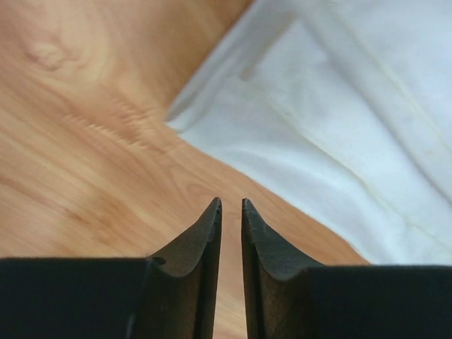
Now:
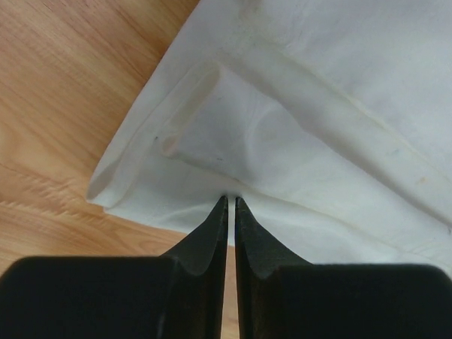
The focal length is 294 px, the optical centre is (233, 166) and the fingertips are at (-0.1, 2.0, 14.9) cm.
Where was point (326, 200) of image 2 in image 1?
[352, 151]
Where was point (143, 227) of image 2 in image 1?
[197, 163]
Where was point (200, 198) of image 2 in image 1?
[255, 133]
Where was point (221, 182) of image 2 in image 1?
[275, 119]
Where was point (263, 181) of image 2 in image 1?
[309, 120]
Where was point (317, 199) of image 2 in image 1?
[345, 149]
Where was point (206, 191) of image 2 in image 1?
[262, 126]
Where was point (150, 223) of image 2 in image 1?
[209, 152]
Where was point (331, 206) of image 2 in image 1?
[355, 159]
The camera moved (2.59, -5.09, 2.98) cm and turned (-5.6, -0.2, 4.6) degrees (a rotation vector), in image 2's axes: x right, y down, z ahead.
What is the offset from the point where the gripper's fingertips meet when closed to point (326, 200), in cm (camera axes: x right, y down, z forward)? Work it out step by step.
In image 1: (352, 151)
Lens distortion: small
Corrected for the turn = (352, 151) rotated by (5.6, 0.2, -4.6) degrees = (352, 112)
Disparity in y = 112 - 200 = -88 px
Pixels from centre = 112 - 166 = -54 px
Depth = (focal length * move down - pixels from centre * move ahead) / disparity = (294 * (-5.09) - (-54) * 2.98) / (-88) = (-1496.46 - (-160.92)) / (-88) = -1335.54 / (-88) = 15.2 cm
Right of the camera = (x - centre x) * depth / focal length = (326 - 233) * 15.2 / 294 = 4.8 cm
Down from the camera = (y - centre y) * depth / focal length = (200 - 166) * 15.2 / 294 = 1.8 cm
From the fingertips = (right, down, depth) - fingertips = (4.8, 1.8, 15.2) - (-0.1, 2.0, 14.9) = (4.9, -0.2, 0.3) cm
Would the fingertips close on that exact spot? maybe
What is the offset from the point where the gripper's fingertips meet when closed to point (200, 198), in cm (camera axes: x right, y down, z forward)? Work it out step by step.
In image 1: (255, 133)
Lens distortion: small
Corrected for the turn = (255, 133) rotated by (5.6, 0.2, -4.6) degrees = (252, 102)
Disparity in y = 102 - 198 = -96 px
Pixels from centre = 102 - 166 = -64 px
Depth = (focal length * move down - pixels from centre * move ahead) / disparity = (294 * (-5.09) - (-64) * 2.98) / (-96) = (-1496.46 - (-190.72)) / (-96) = -1305.74 / (-96) = 13.6 cm
Right of the camera = (x - centre x) * depth / focal length = (200 - 233) * 13.6 / 294 = -1.5 cm
Down from the camera = (y - centre y) * depth / focal length = (198 - 166) * 13.6 / 294 = 1.5 cm
From the fingertips = (right, down, depth) - fingertips = (-1.5, 1.5, 13.6) - (-0.1, 2.0, 14.9) = (-1.4, -0.5, -1.3) cm
Would the fingertips close on that exact spot? maybe
